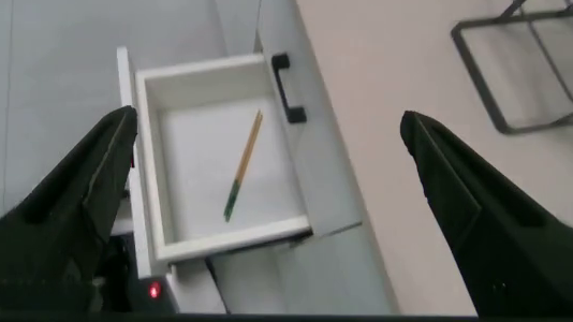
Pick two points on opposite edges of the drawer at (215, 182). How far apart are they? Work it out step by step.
Physical size ≈ 33.1 cm
Edges: (199, 63), (224, 250)
Apparent size = sqrt((224 - 199)^2 + (250 - 63)^2) = 189 px
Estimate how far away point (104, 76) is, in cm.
118.0
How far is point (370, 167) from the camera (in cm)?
29.2
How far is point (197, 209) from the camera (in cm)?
67.7
